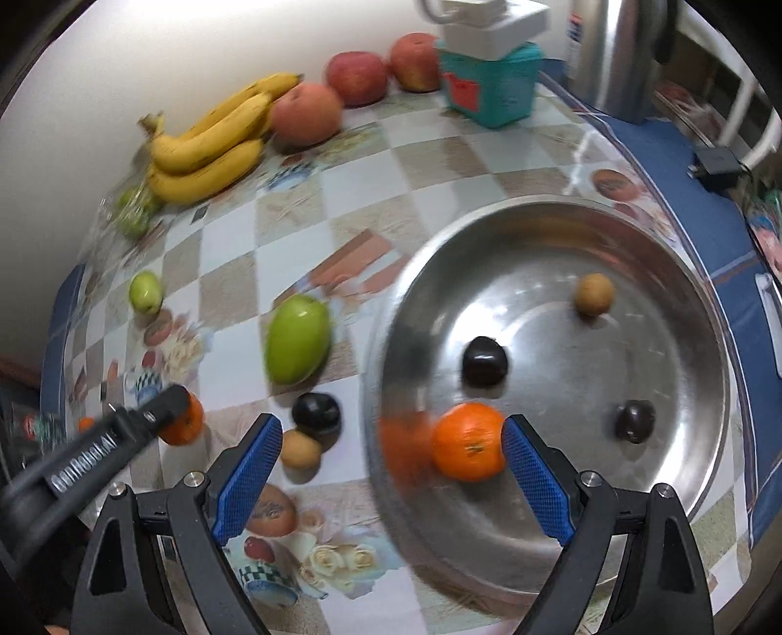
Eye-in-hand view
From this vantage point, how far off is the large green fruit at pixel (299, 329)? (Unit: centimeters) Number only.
16.1

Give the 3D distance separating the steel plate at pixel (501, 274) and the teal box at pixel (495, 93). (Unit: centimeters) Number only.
17.0

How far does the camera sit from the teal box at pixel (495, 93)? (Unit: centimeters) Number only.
18.2

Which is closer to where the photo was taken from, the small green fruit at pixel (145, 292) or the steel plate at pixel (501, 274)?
steel plate

